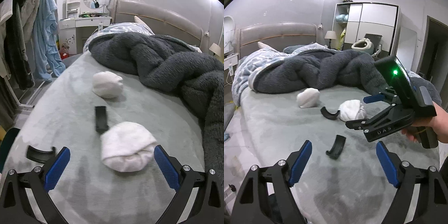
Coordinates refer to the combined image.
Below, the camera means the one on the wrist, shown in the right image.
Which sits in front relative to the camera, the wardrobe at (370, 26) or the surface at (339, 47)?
The wardrobe at (370, 26).
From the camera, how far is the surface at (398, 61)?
13.9 cm.
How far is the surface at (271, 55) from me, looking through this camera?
69.2 cm.
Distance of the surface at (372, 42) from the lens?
163.9 cm.
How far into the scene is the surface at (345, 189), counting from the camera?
13.9 cm.
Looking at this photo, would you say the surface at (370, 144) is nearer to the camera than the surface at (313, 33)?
Yes.
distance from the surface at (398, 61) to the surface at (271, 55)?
94.7 cm.
